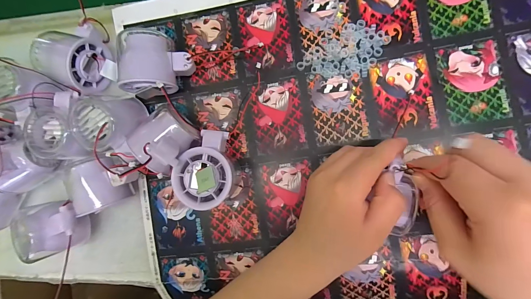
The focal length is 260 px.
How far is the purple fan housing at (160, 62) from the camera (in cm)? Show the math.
Opposite edges: (117, 62), (194, 62)
Real size ≈ 8.5 cm
Size in the image = 194 - 117 = 77 px
Depth = focal length × real size / size in the image = 260 × 8.5 / 77 = 28.7 cm
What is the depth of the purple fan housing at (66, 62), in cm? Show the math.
Opposite edges: (30, 58), (114, 58)
Real size ≈ 9.5 cm
Size in the image = 114 - 30 = 84 px
Depth = focal length × real size / size in the image = 260 × 9.5 / 84 = 29.4 cm
